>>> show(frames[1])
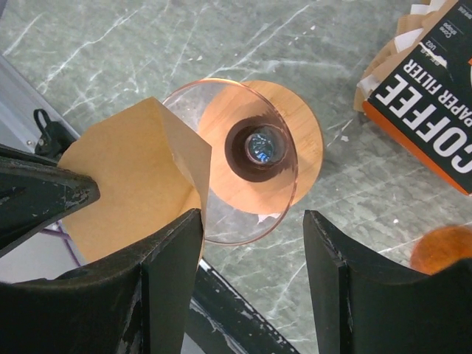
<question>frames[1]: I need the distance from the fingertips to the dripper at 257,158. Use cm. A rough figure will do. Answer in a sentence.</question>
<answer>The gap from the gripper tips to the dripper at 257,158 is around 16 centimetres.</answer>
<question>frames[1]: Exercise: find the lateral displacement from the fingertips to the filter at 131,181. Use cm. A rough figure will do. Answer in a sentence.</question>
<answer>Relative to the jaws, the side-to-side position of the filter at 131,181 is 6 centimetres to the left.</answer>
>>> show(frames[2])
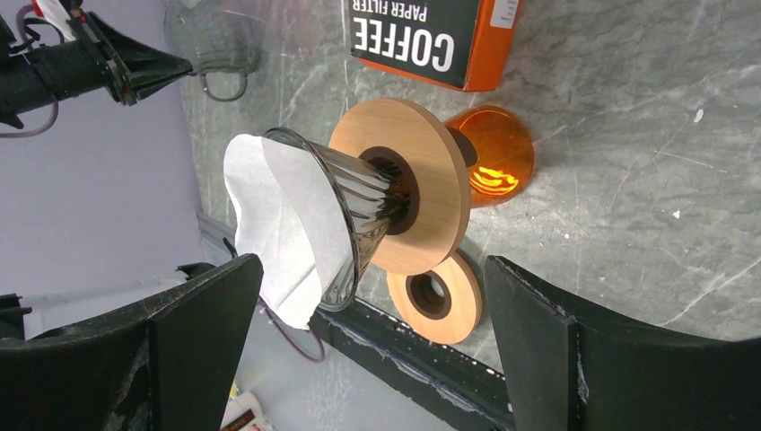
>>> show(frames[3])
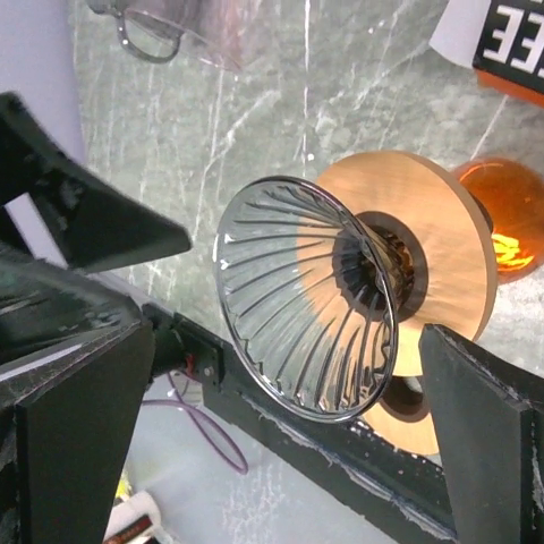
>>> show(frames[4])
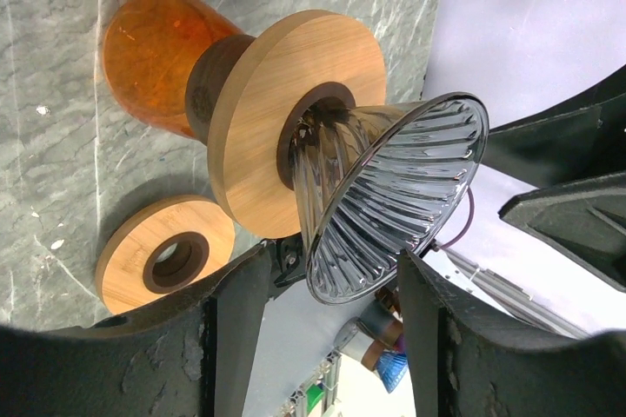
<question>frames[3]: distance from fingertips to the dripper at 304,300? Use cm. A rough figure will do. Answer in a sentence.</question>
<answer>The gap between the jaw tips and the dripper at 304,300 is about 10 centimetres.</answer>
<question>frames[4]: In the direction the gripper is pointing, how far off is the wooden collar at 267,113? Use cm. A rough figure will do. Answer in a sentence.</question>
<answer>The fingertips would draw even with the wooden collar at 267,113 after a forward move of 5 centimetres.</answer>
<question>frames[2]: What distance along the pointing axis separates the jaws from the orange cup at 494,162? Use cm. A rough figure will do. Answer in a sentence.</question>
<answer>Measured along the approach axis, the fingertips are short of the orange cup at 494,162 by 14 centimetres.</answer>
